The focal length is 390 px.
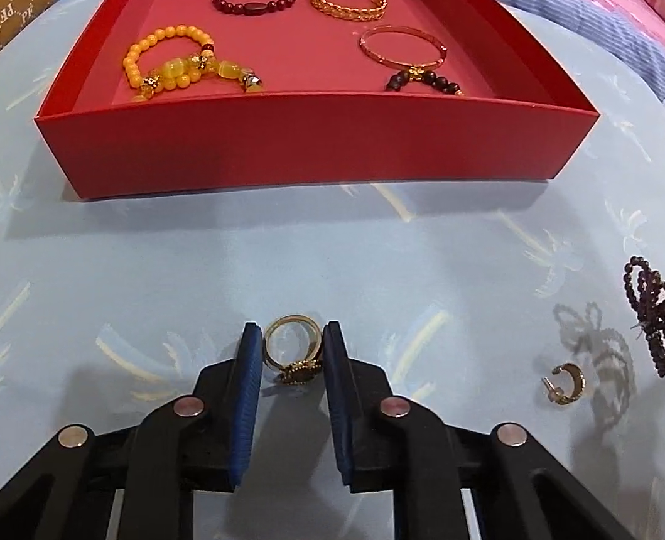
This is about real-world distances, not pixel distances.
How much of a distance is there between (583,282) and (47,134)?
23.8 centimetres

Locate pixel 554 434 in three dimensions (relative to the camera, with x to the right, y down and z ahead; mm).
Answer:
(91, 68, 128)

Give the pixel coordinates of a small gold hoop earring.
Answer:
[566, 384]

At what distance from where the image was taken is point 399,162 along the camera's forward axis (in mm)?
155

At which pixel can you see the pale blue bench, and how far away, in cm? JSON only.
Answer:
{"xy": [164, 277], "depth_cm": 13.4}

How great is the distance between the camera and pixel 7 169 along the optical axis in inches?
5.53

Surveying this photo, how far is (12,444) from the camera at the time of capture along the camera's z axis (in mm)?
93

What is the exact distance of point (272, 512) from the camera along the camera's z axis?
10.5cm

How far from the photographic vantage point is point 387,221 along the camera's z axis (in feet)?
0.520

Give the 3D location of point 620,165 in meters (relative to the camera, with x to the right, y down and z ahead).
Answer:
(0.207, -0.066, 0.211)

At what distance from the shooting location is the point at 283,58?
202 mm

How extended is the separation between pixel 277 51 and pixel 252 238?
133 millimetres

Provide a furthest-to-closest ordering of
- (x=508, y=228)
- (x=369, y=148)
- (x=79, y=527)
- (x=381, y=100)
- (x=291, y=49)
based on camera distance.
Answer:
(x=291, y=49), (x=508, y=228), (x=369, y=148), (x=381, y=100), (x=79, y=527)

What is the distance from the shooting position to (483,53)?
0.722 ft

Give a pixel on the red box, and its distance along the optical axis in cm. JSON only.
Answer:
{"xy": [308, 152], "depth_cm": 14.1}

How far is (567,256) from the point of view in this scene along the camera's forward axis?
167mm

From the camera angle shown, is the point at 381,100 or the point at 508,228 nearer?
the point at 381,100

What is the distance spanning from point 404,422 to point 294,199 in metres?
0.105

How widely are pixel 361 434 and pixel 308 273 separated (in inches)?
2.99

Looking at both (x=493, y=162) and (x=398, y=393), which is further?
(x=493, y=162)

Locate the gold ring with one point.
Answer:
(291, 350)
